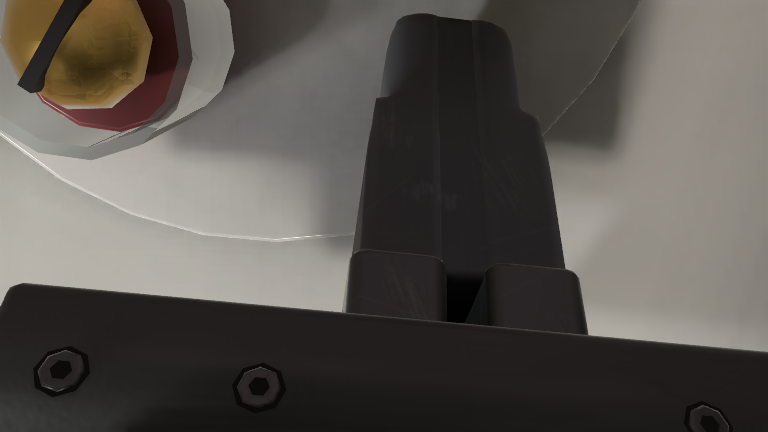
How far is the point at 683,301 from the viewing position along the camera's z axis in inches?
6.47

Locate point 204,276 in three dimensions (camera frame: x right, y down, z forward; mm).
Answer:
(-42, 14, 158)

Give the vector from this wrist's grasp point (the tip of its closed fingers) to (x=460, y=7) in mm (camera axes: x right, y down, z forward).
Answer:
(6, -20, 7)

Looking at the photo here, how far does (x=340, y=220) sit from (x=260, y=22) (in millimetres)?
44

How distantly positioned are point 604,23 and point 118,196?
0.349ft

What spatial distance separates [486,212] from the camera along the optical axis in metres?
0.088

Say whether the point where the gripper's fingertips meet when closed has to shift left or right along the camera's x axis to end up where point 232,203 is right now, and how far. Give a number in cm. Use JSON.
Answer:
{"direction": "left", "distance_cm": 4.2}

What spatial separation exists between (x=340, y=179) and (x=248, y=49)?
3.2cm

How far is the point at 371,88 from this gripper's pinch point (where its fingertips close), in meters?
0.016

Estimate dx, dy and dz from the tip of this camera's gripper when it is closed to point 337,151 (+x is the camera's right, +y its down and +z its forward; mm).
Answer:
(-19, 9, 13)

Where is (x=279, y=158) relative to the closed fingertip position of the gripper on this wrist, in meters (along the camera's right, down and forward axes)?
(-0.031, 0.010, 0.013)

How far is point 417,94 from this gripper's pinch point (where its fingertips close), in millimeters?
30

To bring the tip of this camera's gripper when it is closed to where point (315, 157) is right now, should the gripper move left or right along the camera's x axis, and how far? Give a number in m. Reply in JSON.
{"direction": "left", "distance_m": 0.024}

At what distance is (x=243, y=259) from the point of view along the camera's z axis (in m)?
0.157

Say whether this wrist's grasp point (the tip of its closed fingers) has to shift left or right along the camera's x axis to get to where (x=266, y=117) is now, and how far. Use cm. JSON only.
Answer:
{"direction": "left", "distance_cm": 3.4}

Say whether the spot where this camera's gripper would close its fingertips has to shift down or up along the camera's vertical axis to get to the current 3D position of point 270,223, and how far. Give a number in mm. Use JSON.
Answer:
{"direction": "down", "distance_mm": 24}

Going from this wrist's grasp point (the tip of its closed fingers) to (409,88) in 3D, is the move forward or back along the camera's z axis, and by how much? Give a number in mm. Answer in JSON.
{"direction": "back", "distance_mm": 28}

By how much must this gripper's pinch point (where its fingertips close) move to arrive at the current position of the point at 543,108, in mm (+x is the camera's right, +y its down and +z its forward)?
(24, 0, 13)

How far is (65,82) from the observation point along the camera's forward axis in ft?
0.321

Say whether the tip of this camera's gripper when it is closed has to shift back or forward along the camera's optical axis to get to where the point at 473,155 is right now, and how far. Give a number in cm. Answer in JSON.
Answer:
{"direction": "back", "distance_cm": 3.4}
